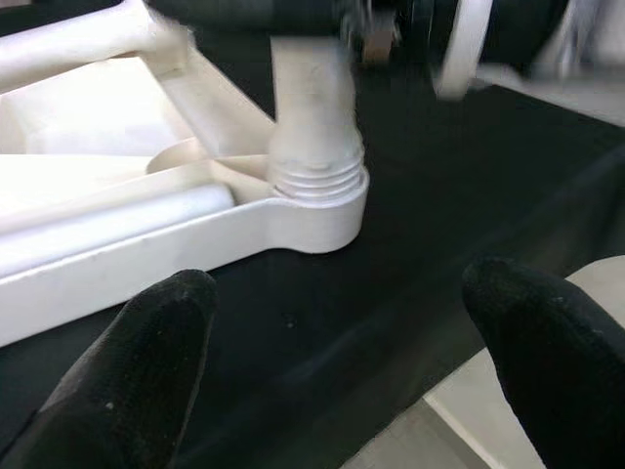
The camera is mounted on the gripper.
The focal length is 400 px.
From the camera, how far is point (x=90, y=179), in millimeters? 208 millimeters.
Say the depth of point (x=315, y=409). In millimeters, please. 173 millimeters.
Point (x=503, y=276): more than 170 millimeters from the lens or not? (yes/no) No.
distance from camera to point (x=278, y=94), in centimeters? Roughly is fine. 17 centimeters.
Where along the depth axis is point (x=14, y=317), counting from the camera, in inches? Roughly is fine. 6 inches.
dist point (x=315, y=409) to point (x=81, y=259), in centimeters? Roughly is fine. 11 centimeters.
